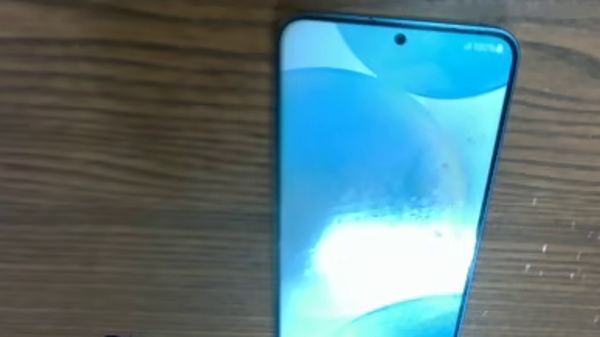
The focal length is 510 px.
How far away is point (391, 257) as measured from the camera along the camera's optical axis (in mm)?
184

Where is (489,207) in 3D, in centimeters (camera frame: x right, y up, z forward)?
(7.1, -1.4, 18.1)

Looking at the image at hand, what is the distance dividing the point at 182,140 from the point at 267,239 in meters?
0.05

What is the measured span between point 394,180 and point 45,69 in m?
0.12

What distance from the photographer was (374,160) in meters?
0.17

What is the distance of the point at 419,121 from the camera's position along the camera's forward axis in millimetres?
161

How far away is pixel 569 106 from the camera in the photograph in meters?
0.16

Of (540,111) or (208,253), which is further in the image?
(208,253)

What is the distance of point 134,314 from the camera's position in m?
0.22

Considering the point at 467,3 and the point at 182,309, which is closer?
the point at 467,3

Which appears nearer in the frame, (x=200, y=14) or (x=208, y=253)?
(x=200, y=14)

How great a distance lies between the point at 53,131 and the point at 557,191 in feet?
0.59

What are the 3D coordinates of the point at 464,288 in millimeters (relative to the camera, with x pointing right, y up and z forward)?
(64, -46, 187)

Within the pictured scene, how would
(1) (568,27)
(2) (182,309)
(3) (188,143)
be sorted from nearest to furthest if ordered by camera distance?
(1) (568,27)
(3) (188,143)
(2) (182,309)

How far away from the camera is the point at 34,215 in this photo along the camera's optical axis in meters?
0.20

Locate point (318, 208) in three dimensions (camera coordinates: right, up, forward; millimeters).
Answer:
(7, -14, 178)

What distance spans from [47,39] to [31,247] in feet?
0.27

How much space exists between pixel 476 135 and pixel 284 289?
9.2cm

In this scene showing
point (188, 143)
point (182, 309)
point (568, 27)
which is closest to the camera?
point (568, 27)

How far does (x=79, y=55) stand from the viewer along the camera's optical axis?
0.562 ft

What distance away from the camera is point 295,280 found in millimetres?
193

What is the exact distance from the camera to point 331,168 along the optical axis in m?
0.17

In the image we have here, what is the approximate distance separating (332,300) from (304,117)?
2.95 inches
